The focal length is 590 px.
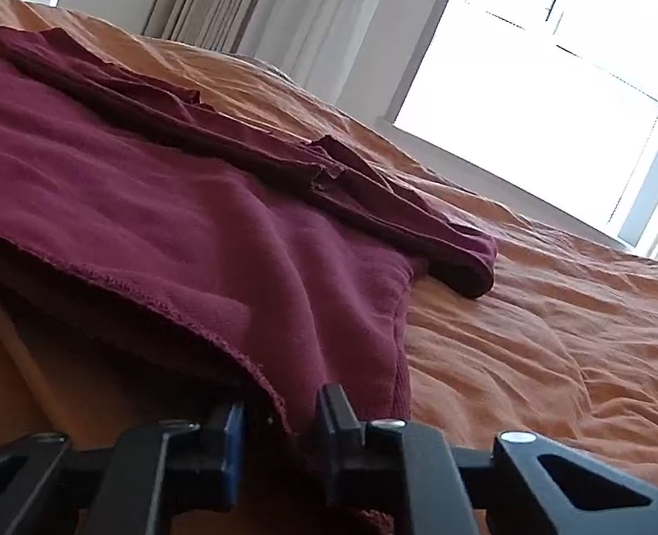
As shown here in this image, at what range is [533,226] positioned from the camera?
0.887 meters

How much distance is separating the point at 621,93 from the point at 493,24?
838mm

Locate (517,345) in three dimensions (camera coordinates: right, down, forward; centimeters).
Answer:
(11.9, 4.9, 36.3)

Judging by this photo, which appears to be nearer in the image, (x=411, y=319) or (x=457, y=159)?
(x=411, y=319)

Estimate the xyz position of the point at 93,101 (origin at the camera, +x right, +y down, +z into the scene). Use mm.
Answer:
(-188, -134, 442)

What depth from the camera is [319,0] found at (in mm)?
2672

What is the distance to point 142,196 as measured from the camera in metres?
0.297

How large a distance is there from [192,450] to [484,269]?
1.222ft

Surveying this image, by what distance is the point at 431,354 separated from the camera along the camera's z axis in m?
0.284

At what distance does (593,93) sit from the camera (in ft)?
10.026

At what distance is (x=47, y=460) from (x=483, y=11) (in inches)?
138.66

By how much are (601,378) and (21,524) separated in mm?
399

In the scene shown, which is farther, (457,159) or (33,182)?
(457,159)

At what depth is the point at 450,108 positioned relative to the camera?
313.7 cm

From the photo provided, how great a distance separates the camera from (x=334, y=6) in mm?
2670

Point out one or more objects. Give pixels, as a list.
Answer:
- bedcover [638,341]
- garment [130,180]

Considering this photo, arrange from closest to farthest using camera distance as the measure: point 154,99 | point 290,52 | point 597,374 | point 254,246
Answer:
point 254,246
point 597,374
point 154,99
point 290,52

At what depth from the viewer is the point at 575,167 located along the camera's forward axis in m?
3.125
